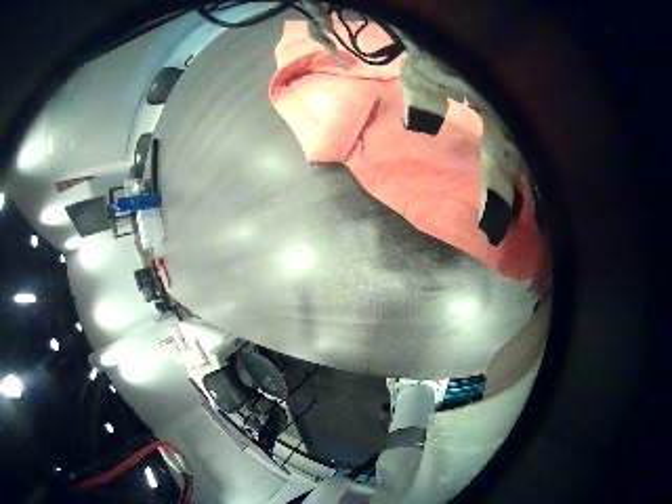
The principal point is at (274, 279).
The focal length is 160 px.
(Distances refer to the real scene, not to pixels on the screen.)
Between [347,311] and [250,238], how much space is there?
0.206 meters

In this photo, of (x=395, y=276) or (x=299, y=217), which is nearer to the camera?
(x=395, y=276)

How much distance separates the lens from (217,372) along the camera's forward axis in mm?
1131

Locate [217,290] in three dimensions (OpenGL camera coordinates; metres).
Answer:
(-0.161, -0.033, -0.437)

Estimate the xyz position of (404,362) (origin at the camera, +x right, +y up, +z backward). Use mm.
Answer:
(187, -118, -165)

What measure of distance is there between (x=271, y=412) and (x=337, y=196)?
1628 mm

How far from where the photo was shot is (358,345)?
0.209 metres

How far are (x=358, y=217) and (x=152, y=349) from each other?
204.14 inches

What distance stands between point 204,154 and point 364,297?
1.481 ft

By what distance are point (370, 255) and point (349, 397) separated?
167.8 cm

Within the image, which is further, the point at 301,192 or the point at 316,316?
the point at 316,316

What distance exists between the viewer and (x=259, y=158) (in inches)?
8.52

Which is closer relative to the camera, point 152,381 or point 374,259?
point 374,259

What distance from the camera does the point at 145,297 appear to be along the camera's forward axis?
10.196ft

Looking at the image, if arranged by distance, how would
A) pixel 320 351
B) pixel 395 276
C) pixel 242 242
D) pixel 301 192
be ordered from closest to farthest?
1. pixel 395 276
2. pixel 301 192
3. pixel 320 351
4. pixel 242 242

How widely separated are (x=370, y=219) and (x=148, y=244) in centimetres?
86.1

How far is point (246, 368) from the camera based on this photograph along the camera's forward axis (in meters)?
1.278

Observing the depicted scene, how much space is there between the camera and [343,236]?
7.12 inches

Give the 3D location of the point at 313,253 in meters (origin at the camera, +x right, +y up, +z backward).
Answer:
(0.057, 0.037, -0.214)

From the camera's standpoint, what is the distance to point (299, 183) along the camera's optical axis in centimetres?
19.3

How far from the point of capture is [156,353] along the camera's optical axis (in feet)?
11.424

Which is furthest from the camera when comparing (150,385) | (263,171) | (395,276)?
(150,385)

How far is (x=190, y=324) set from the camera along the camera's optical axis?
6.991 ft
